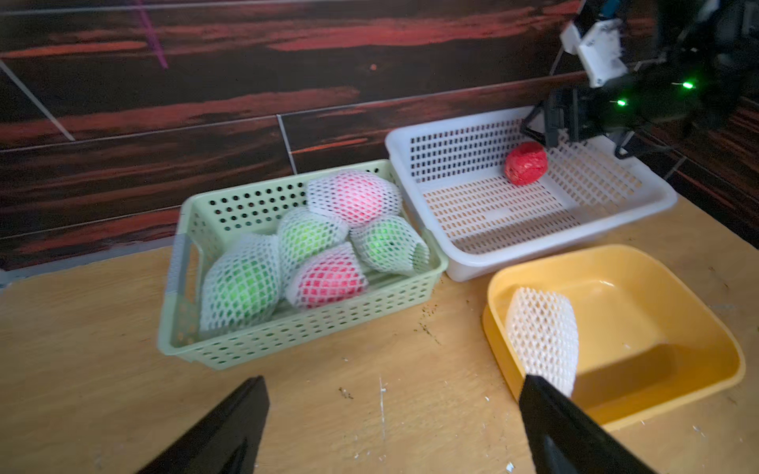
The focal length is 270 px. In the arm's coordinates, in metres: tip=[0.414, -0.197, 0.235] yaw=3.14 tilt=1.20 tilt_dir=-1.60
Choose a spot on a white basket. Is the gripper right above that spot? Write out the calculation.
White basket: at (452, 152)
Spot straight below the gripper: (377, 456)
Offset right in the image ≈ 0.122 m
Offset up in the image ≈ 0.394 m
Image right, in the arm's axes = (cos(yaw), sin(yaw)) = (cos(3.14), sin(3.14)) = (-1.000, 0.002)
Image up, in the arm's axes = (-sin(yaw), cos(yaw)) = (-0.002, -1.000)
Move = offset right × image right + offset up × image up = 0.122 × (-1.000, 0.002) + 0.394 × (-0.002, -1.000) = (-0.123, -0.394) m
New position = tip + move = (0.414, -0.197) + (-0.123, -0.394) = (0.291, -0.591) m
Distance to move = √((-0.123)² + (-0.394)²) = 0.413 m
Lined up (within 0.02 m)? 0.413 ≥ 0.02, so no
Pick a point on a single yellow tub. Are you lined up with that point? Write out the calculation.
Single yellow tub: at (677, 328)
Spot straight below the gripper: (377, 456)
Offset right in the image ≈ 0.355 m
Offset up in the image ≈ 0.110 m
Image right, in the arm's axes = (cos(yaw), sin(yaw)) = (cos(3.14), sin(3.14)) = (-1.000, 0.002)
Image up, in the arm's axes = (-sin(yaw), cos(yaw)) = (-0.002, -1.000)
Move = offset right × image right + offset up × image up = 0.355 × (-1.000, 0.002) + 0.110 × (-0.002, -1.000) = (-0.355, -0.109) m
New position = tip + move = (0.414, -0.197) + (-0.355, -0.109) = (0.059, -0.306) m
Distance to move = √((-0.355)² + (-0.109)²) = 0.371 m
Lined up (within 0.02 m)? 0.371 ≥ 0.02, so no
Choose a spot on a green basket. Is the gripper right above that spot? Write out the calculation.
Green basket: at (296, 337)
Spot straight below the gripper: (377, 456)
Offset right in the image ≈ -0.094 m
Offset up in the image ≈ 0.098 m
Image right, in the arm's axes = (cos(yaw), sin(yaw)) = (cos(3.14), sin(3.14)) = (-1.000, 0.002)
Image up, in the arm's axes = (-sin(yaw), cos(yaw)) = (-0.002, -1.000)
Move = offset right × image right + offset up × image up = -0.094 × (-1.000, 0.002) + 0.098 × (-0.002, -1.000) = (0.094, -0.098) m
New position = tip + move = (0.414, -0.197) + (0.094, -0.098) = (0.508, -0.295) m
Distance to move = √(0.094² + (-0.098)²) = 0.136 m
Lined up (within 0.02 m)? 0.136 ≥ 0.02, so no
